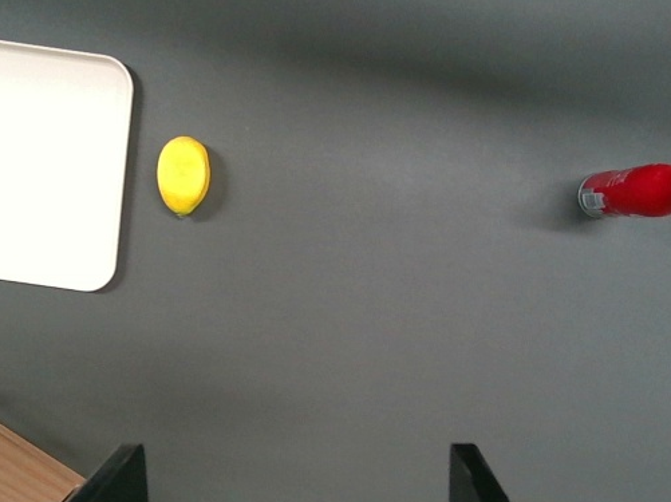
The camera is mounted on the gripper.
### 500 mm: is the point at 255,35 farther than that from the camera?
yes

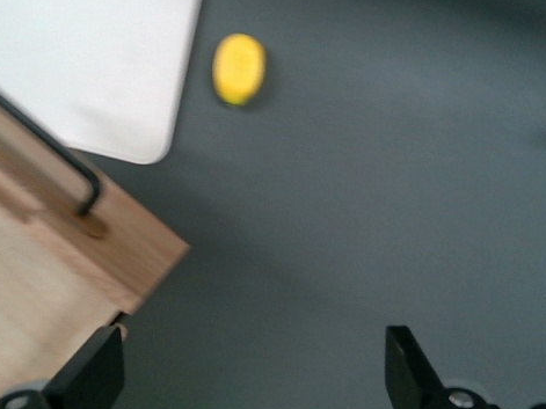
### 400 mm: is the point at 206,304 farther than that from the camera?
yes

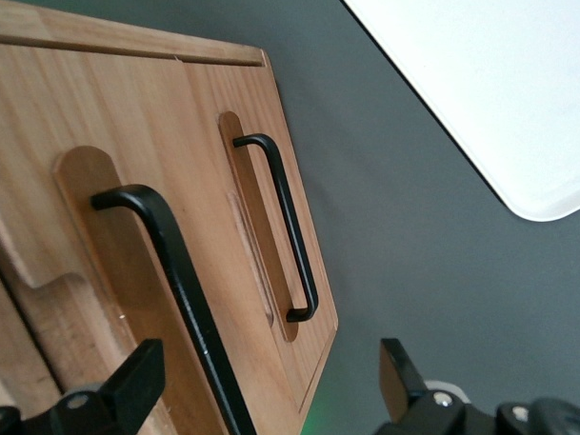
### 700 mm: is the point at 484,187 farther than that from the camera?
no

